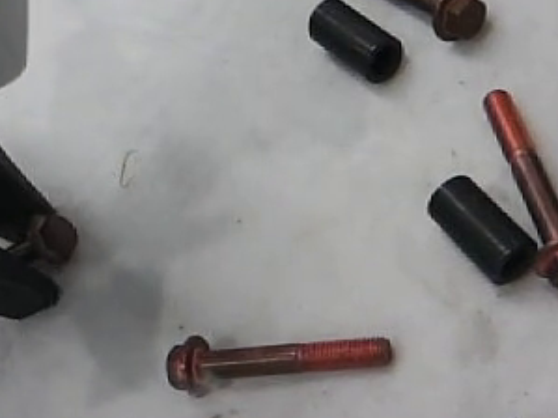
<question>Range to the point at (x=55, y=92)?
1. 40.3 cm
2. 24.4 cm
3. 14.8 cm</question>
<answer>1</answer>
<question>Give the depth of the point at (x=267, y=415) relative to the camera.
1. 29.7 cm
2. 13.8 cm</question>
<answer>1</answer>
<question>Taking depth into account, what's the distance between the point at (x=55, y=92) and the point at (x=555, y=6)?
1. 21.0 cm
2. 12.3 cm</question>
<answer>1</answer>
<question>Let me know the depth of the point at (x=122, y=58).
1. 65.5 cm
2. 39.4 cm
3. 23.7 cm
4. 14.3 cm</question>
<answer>2</answer>
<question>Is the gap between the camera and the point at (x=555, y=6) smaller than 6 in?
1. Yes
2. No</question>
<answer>2</answer>
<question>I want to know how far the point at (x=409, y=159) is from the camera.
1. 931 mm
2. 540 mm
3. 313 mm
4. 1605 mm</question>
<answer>3</answer>
